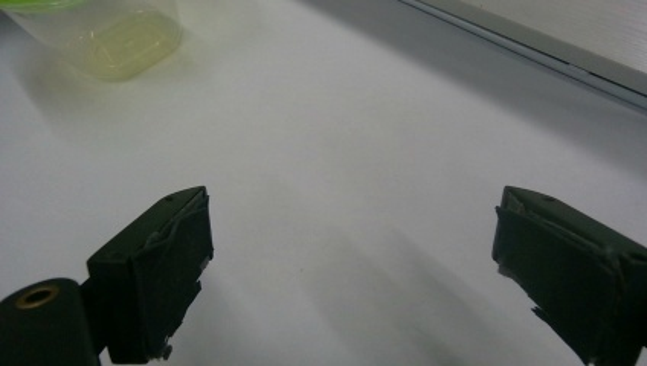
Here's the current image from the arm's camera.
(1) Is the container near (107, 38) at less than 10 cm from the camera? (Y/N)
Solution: N
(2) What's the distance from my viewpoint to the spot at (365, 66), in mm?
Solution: 194 mm
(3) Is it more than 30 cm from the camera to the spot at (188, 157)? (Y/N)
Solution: N
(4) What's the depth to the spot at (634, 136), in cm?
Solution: 15.0 cm
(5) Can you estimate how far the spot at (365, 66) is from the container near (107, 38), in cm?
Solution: 18.6 cm
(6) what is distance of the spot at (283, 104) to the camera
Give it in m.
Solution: 0.185 m
